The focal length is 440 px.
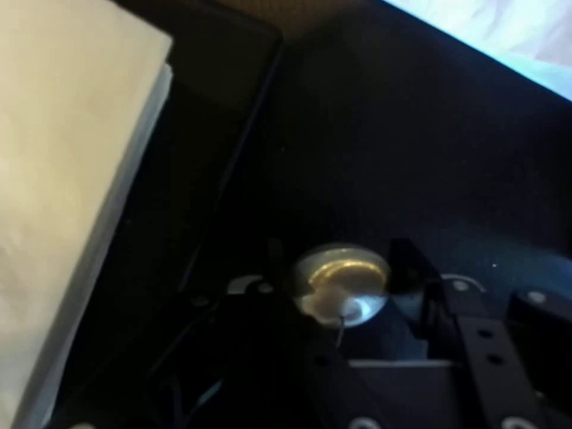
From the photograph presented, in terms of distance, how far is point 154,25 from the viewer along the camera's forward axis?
0.14m

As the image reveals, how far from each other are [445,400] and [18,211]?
0.310ft

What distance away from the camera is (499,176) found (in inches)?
8.18

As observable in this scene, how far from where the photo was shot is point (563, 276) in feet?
0.73

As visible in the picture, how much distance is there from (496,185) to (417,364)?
0.449ft

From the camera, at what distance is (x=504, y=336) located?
9.9 cm

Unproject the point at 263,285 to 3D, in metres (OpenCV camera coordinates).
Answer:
(-0.007, 0.021, 0.127)

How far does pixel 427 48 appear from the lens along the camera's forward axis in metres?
0.19

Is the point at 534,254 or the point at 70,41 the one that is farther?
the point at 534,254

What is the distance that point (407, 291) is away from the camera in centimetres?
14.9

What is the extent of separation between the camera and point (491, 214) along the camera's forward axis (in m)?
0.21

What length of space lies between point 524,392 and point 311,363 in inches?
1.49

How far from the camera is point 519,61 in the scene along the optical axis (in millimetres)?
190

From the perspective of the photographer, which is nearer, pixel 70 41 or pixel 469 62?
pixel 70 41

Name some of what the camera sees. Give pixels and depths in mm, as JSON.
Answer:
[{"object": "weight", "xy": [347, 288], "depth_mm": 152}]

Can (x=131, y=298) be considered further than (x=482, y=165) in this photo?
No

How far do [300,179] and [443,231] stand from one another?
0.07m

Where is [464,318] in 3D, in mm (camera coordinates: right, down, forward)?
(42, 24, 106)
